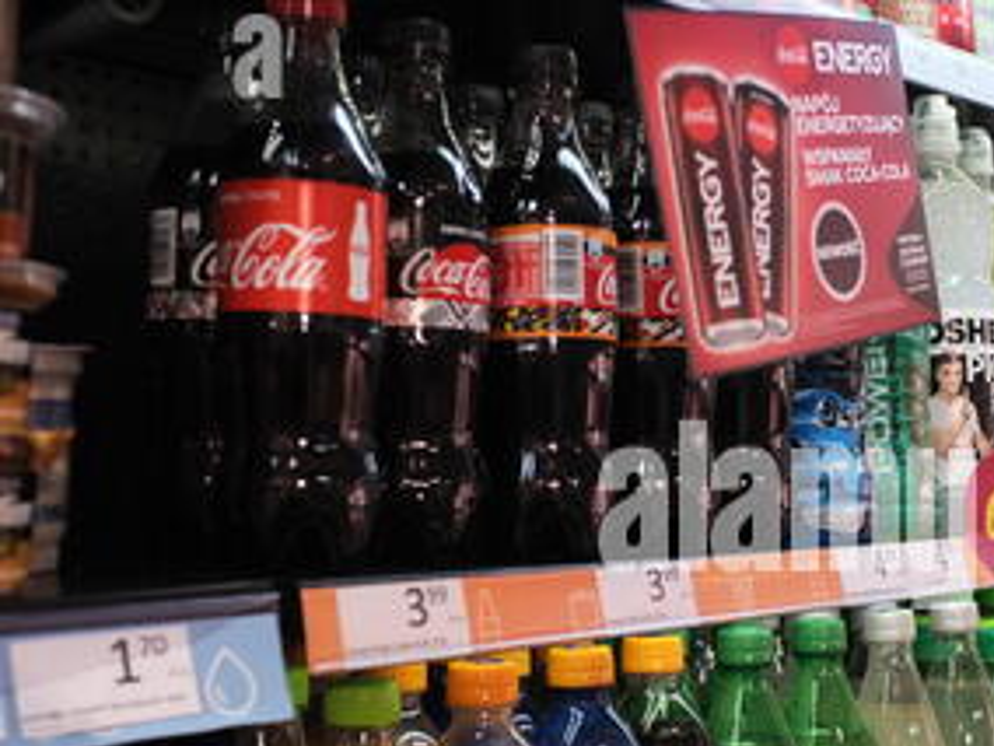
From the lens, the white price tag located at (x=103, y=681) is about 866 mm away.
The depth of the dark cola bottle located at (x=428, y=313) is 1055 mm.
The camera is separated from pixel (x=36, y=450) by 923 mm.
The camera sees pixel (x=565, y=418) at a depth of 1118 mm.
The white price tag located at (x=103, y=681) lies at a distance from the dark cola bottle located at (x=428, y=313) of about 267 mm.
As for pixel (x=764, y=429) and pixel (x=253, y=702), the farther away is pixel (x=764, y=429).
Straight-line distance, pixel (x=253, y=702) to pixel (x=565, y=418): 269 mm.
